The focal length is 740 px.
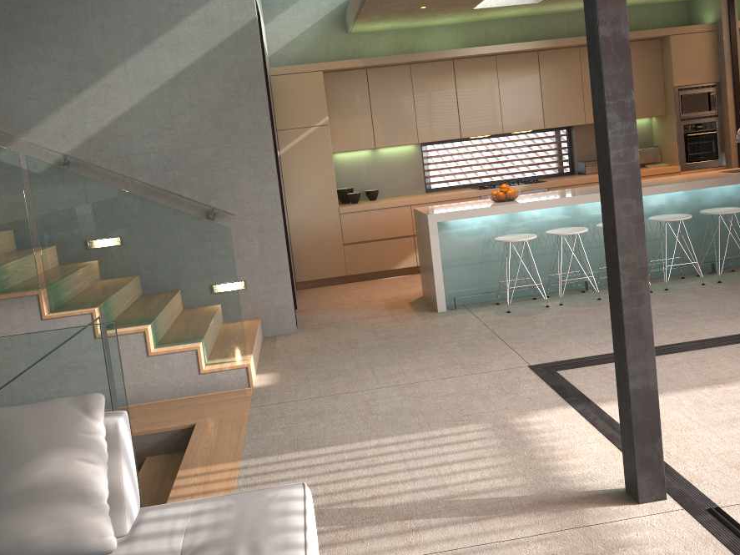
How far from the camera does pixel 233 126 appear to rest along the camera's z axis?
6.28m

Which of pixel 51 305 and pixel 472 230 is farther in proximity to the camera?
pixel 472 230

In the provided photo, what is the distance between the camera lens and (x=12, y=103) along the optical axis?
6.07 metres

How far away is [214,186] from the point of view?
6352mm

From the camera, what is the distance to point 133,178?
6272 millimetres

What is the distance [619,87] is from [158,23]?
4.51 metres

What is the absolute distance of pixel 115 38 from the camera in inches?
239

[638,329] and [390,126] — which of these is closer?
[638,329]

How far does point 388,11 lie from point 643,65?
3431 mm

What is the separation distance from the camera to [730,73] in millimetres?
8604

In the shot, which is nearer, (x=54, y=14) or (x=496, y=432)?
(x=496, y=432)

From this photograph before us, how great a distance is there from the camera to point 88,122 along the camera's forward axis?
6158 millimetres

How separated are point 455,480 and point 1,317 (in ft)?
10.8

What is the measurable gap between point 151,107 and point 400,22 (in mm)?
3481

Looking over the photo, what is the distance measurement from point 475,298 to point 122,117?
3.53 meters

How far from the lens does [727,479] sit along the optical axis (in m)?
3.22

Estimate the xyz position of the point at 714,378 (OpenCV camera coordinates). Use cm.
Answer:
(203, 59, 438)

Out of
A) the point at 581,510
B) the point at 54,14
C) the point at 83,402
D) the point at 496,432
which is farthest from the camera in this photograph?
the point at 54,14

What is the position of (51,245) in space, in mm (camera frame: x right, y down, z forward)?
(-2147, -217, 5012)

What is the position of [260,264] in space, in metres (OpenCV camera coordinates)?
(-0.96, -0.11, 6.50)

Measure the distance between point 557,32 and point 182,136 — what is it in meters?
5.21

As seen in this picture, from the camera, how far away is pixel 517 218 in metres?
6.84

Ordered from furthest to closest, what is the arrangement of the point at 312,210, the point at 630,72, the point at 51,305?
1. the point at 312,210
2. the point at 51,305
3. the point at 630,72
